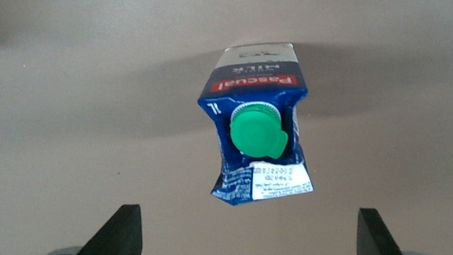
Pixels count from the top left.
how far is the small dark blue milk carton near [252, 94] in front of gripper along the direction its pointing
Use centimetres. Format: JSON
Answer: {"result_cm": 6.9}
